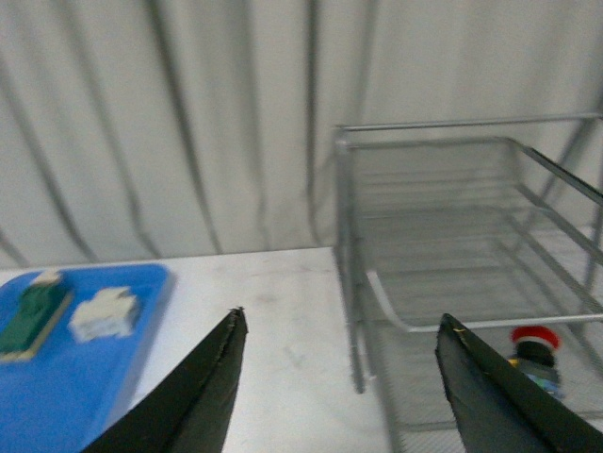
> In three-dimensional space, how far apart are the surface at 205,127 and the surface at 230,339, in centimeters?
46.9
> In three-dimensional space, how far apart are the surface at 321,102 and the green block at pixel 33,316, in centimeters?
49.1
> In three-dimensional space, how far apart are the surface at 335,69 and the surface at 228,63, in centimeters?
13.5
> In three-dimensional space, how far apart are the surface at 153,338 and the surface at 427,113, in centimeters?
48.2
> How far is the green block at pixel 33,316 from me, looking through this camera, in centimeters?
51.5
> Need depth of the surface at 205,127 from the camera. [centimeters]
50.9
